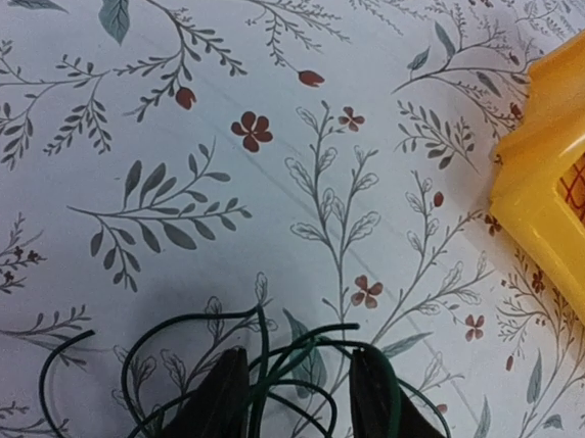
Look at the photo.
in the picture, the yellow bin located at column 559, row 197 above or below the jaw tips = above
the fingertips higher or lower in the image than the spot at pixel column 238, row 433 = higher
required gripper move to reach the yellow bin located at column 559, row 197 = right by 11.2 cm / up by 3.1 cm / forward by 4.6 cm
